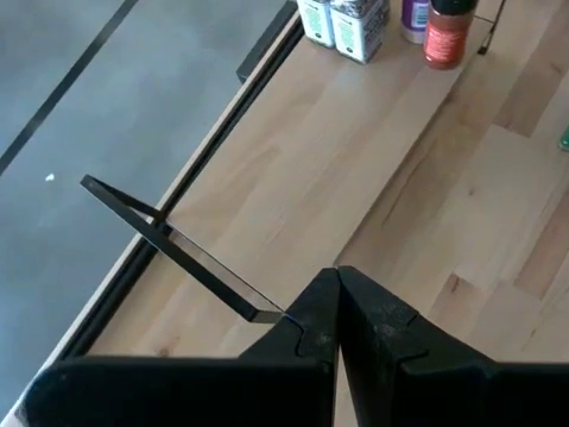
The camera's distance to the spot at [526, 238] comes out to 16 inches.
The distance from the spot at [157, 35] to the spot at [26, 283] is 46 inches.
The camera is separated from the spot at [448, 193] by 17 inches.
The camera sees the spot at [250, 242] at a depth of 17 inches.
In camera coordinates, the spot at [26, 283] has a depth of 60 inches.
